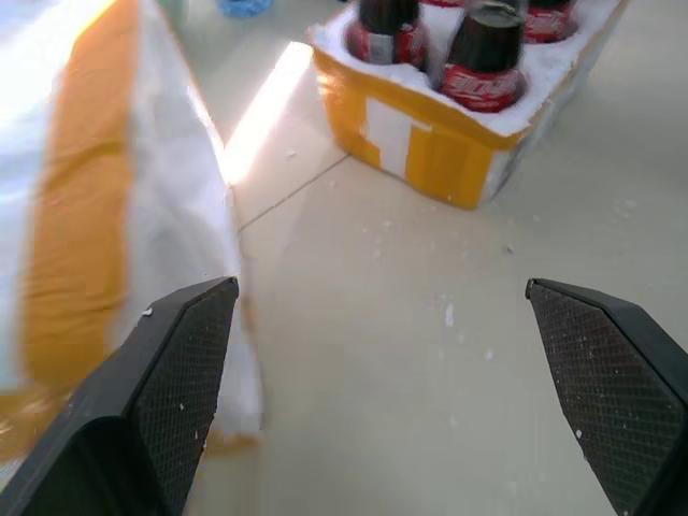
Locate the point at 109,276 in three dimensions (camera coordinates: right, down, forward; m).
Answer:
(-0.077, 0.006, 0.138)

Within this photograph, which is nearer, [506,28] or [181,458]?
[181,458]

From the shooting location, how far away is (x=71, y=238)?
14.5 cm

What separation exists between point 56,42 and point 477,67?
23.4 centimetres

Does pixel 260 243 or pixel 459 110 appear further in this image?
pixel 260 243

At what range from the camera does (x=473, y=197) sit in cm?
32.7

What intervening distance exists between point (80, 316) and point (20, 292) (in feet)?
0.080

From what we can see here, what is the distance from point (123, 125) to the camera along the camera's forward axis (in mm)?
176

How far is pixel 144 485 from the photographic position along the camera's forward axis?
0.202 feet

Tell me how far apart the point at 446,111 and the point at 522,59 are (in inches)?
2.92

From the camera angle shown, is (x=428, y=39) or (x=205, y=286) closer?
(x=205, y=286)

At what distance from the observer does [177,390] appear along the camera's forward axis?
69mm

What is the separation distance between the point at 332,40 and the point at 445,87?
9.4 cm

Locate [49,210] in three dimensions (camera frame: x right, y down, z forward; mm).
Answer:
(-108, -18, 154)

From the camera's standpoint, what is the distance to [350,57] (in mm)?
301

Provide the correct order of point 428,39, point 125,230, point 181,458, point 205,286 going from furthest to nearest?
point 428,39 → point 125,230 → point 205,286 → point 181,458

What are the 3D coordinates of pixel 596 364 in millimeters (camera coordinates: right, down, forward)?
(46, 19, 76)

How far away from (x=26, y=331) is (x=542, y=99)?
0.294 metres

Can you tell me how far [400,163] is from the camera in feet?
1.142

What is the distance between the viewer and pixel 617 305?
0.076 meters

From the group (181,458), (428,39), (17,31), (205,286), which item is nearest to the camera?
(181,458)

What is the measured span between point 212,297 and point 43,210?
0.110 meters

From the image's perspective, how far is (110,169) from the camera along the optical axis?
0.536 feet
